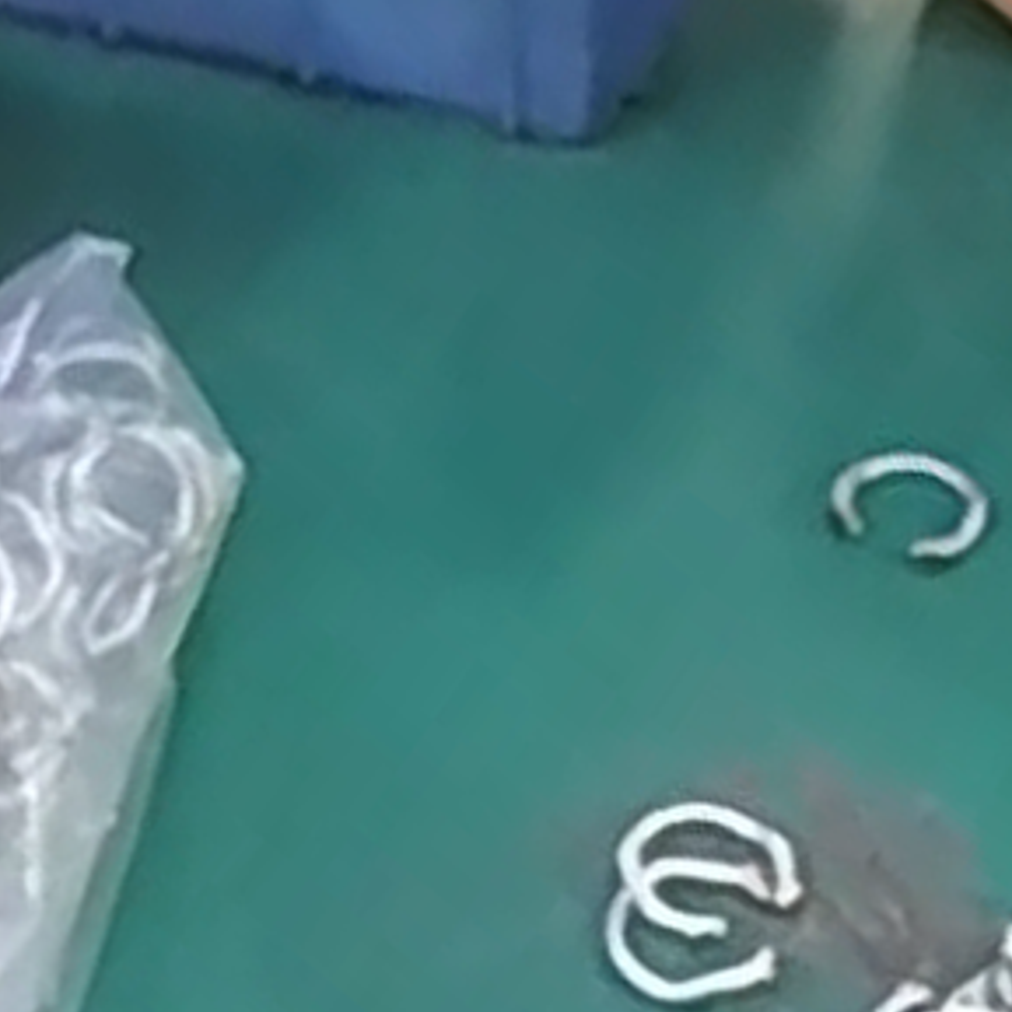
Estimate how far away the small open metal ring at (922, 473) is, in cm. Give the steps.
Opposite edges: (832, 477), (988, 534)
Actual size ≈ 2.9 cm
Size in the image = sqrt((988 - 832)^2 + (534 - 477)^2) = 166 px
Focal length ≈ 2610 px
Distance = focal length * actual size / size in the image = 2610 * 2.9 / 166 = 45.6 cm
